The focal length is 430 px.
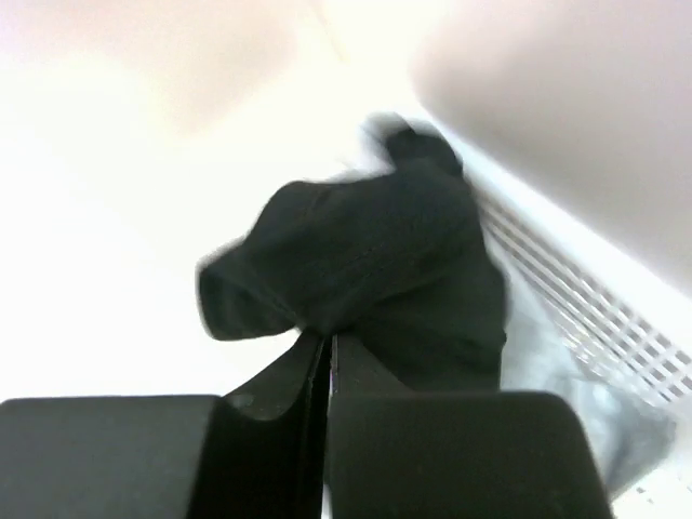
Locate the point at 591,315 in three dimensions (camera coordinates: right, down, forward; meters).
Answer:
(0.159, 0.034, 0.274)

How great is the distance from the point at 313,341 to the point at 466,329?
0.06 meters

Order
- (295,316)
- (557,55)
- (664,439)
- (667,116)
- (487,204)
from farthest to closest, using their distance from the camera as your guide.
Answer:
(487,204), (664,439), (557,55), (667,116), (295,316)

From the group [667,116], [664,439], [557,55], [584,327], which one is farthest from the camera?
[584,327]

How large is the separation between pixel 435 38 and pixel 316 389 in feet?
0.80

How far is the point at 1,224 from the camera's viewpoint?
31.3cm

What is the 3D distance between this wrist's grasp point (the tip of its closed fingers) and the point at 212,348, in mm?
341

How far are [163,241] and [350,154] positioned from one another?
7.27 inches

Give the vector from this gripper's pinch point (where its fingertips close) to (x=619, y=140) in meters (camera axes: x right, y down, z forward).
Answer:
(0.128, -0.075, 0.041)

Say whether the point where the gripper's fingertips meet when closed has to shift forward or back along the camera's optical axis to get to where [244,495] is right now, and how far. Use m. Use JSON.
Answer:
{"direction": "back", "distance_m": 0.106}

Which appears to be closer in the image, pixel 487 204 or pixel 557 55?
pixel 557 55

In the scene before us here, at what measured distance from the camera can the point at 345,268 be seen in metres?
0.13

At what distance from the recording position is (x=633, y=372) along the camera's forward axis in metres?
0.26

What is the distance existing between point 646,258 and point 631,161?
0.213 feet

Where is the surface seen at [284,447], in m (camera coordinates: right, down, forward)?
(-0.007, 0.021, 0.048)

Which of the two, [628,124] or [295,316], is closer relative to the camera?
[295,316]

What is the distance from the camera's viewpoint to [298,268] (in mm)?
126

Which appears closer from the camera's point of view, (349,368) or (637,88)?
(349,368)

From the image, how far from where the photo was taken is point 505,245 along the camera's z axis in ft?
1.06

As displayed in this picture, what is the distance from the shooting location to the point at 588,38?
0.546ft

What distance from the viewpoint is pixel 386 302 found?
0.444ft

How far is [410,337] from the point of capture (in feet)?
0.45

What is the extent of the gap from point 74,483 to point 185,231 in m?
0.38

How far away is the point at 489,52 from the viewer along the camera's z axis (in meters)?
0.22

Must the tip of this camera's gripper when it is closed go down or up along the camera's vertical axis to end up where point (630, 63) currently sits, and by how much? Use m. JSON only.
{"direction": "up", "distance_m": 0.095}

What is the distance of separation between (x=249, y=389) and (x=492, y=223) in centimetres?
27.6

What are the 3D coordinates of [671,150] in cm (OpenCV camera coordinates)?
(13.3, -4.6, 17.2)
